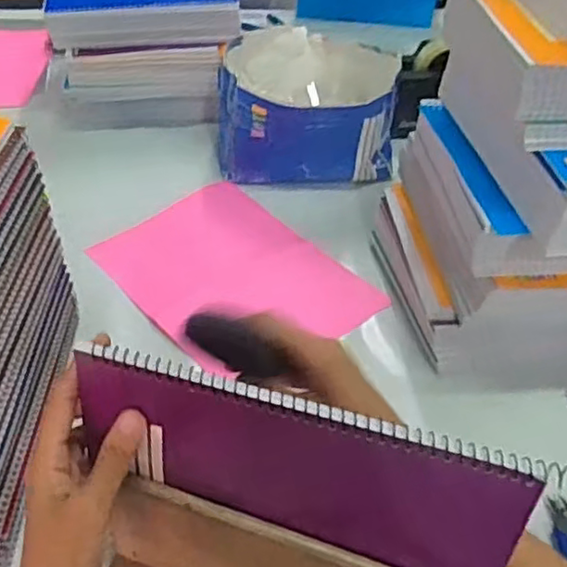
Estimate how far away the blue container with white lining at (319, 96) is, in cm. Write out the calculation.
Edge pixels: (218, 105), (394, 105)
Actual size: about 23.2 cm
Apparent size = 394 - 218 = 176 px
Focal length: about 650 px
Depth = focal length * actual size / apparent size = 650 * 23.2 / 176 = 85.7 cm
